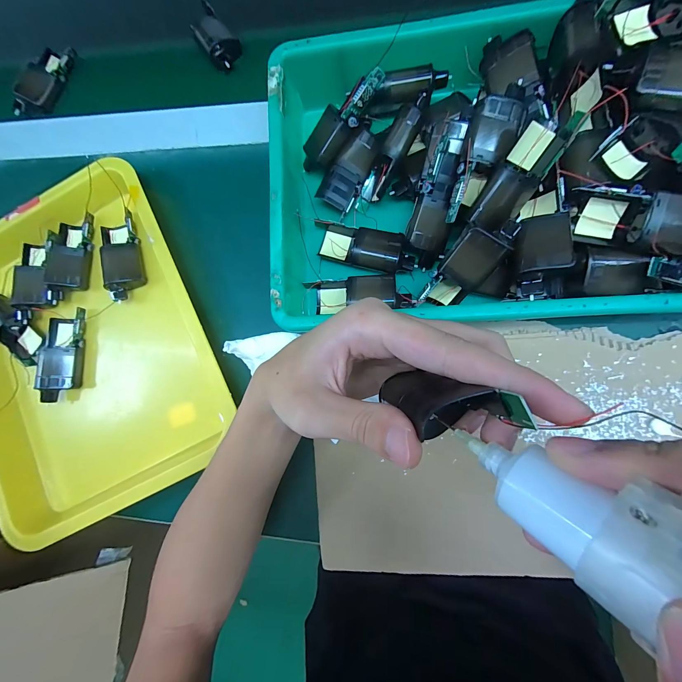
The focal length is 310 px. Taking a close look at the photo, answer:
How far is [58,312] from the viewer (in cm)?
34.2

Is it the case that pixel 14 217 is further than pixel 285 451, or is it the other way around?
pixel 14 217

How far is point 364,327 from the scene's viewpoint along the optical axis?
136 millimetres

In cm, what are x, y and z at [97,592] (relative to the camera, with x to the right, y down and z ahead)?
(-24.1, 25.0, 30.8)

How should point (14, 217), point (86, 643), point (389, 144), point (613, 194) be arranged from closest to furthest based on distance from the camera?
point (613, 194)
point (389, 144)
point (86, 643)
point (14, 217)

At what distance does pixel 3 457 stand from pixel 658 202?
23.54 inches

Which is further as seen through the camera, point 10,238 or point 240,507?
point 10,238

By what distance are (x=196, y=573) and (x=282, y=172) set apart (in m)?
0.324

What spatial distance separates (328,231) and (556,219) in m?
0.185

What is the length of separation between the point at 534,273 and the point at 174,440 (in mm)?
355

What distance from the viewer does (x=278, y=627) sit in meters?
0.446

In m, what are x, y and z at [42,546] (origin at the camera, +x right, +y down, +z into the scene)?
(-0.281, 0.193, 0.293)

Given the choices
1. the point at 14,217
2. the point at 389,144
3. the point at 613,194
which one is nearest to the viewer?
the point at 613,194

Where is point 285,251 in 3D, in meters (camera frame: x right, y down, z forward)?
(-0.046, -0.073, 0.254)

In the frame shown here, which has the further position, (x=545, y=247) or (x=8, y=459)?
(x=8, y=459)

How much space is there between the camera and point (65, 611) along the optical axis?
285mm

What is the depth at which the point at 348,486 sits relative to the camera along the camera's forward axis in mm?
284

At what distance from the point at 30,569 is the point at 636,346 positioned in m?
0.655

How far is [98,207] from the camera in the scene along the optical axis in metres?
0.343

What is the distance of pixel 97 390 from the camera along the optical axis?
337mm

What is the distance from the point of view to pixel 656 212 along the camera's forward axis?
20.2 centimetres

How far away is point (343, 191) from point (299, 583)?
55.9cm

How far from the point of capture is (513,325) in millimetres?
276
